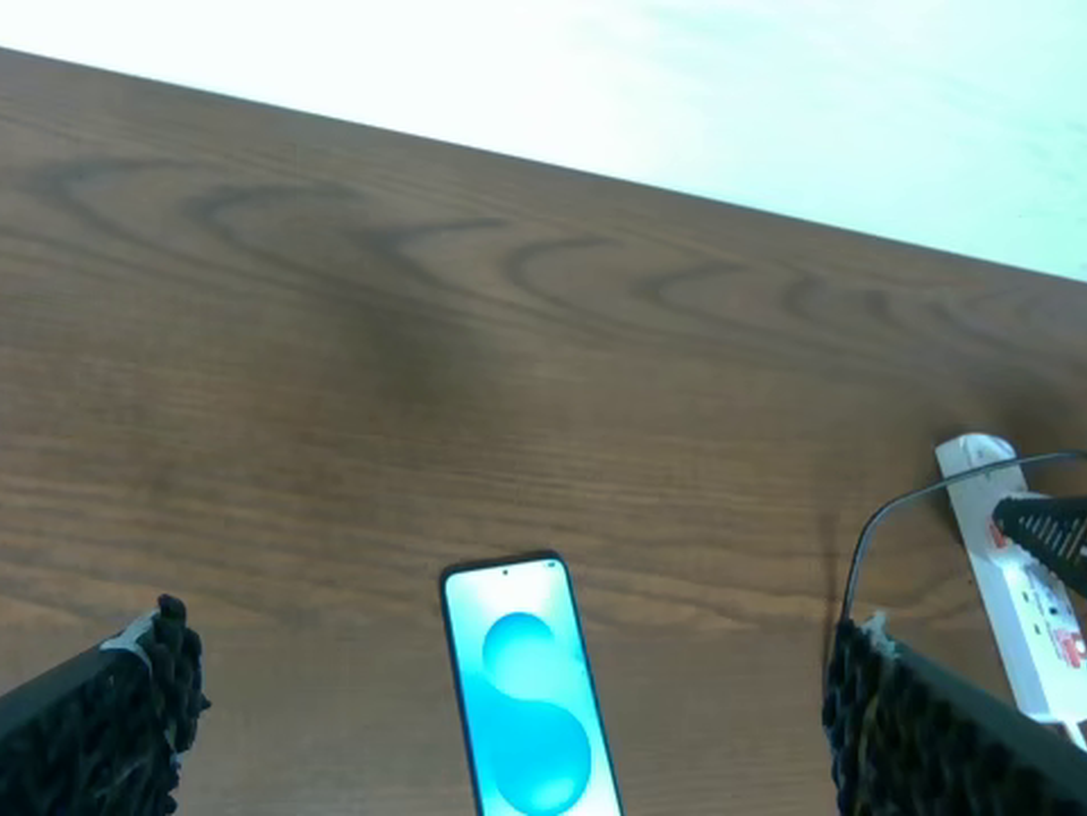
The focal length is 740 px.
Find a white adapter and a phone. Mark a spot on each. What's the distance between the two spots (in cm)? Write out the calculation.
White adapter: pixel (1060, 699), depth ≈ 48.9 cm
Phone: pixel (542, 769), depth ≈ 37.9 cm
Offset in the image plane ≈ 35.2 cm
Depth offset = 48.9 − 37.9 = 11.0 cm
Total distance = √(offset in the image plane² + depth offset²) = √(35.2² + 11.0²) = 36.9 cm
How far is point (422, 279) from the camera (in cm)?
49.2
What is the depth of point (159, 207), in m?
0.45
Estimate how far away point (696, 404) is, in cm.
52.6
